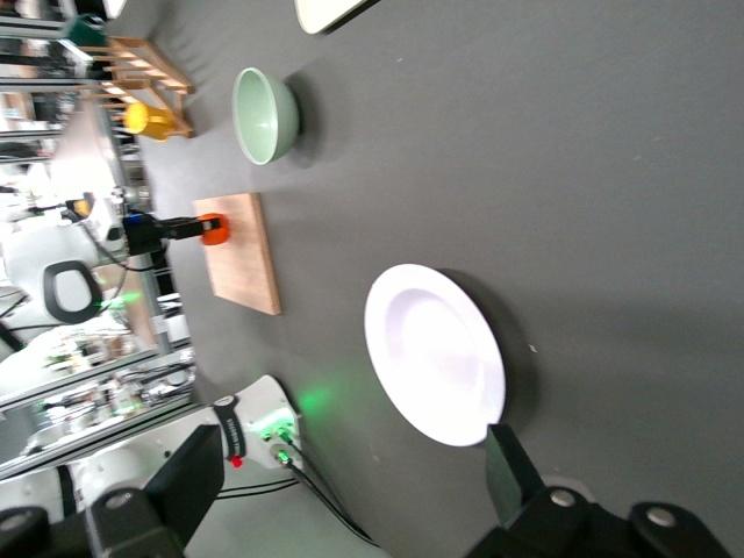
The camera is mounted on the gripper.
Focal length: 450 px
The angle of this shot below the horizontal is 36 degrees.
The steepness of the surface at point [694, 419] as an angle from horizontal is 0 degrees.
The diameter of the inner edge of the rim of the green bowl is 124 millimetres.
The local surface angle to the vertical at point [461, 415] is 59 degrees.
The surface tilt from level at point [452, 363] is 7 degrees.
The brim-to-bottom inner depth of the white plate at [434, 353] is 27 millimetres.
